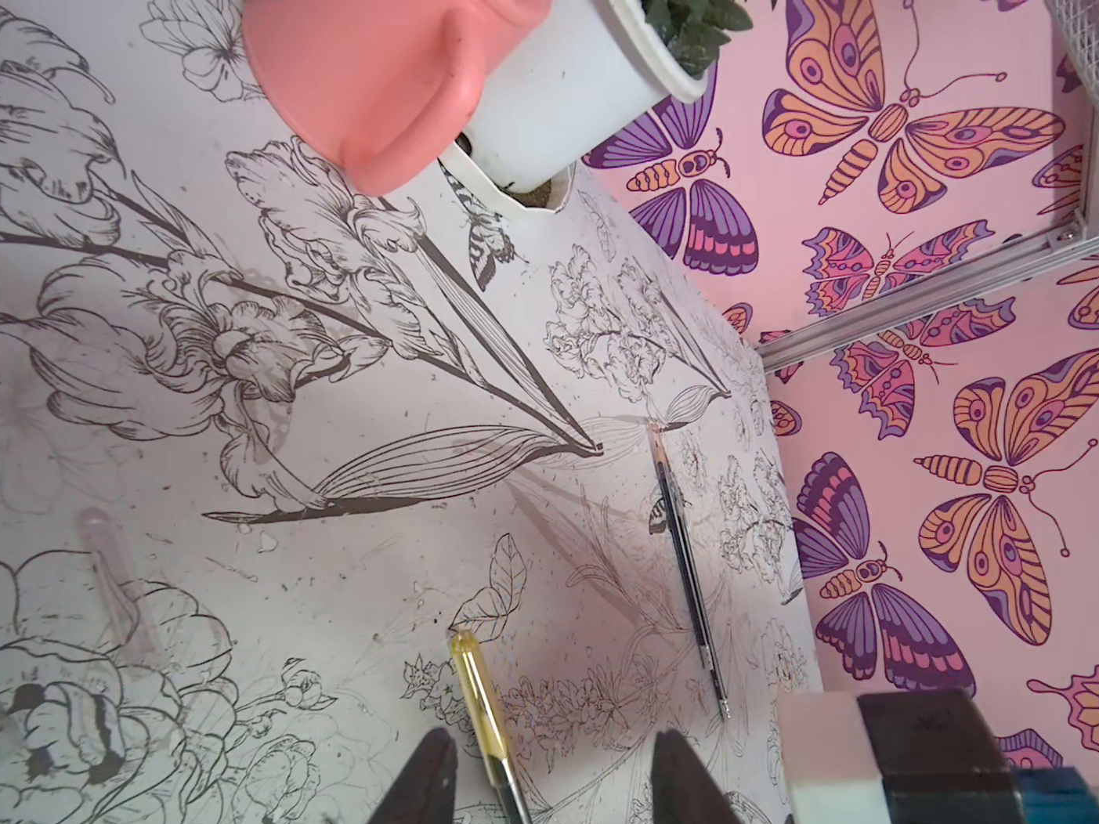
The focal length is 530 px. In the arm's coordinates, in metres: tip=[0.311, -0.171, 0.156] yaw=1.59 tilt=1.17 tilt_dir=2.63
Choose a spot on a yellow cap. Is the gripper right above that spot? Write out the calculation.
Yellow cap: at (482, 702)
Spot straight below the gripper: (236, 749)
Offset right in the picture: about 0.104 m
Offset up in the picture: about 0.017 m
Picture right, in the arm's axes = (cos(yaw), sin(yaw)) = (cos(1.59), sin(1.59)) = (-0.019, 1.000)
Picture up, in the arm's axes = (-sin(yaw), cos(yaw)) = (-1.000, -0.019)
Move = offset right * picture right + offset up * picture up = 0.104 * (-0.019, 1.000) + 0.017 * (-1.000, -0.019) = (-0.019, 0.104) m
Goal = tip + move = (0.311, -0.171) + (-0.019, 0.104) = (0.292, -0.067) m
Length of the move = sqrt((-0.019)^2 + 0.104^2) = 0.106 m
Lined up (within 0.02 m)? 0.106 >= 0.02, so no
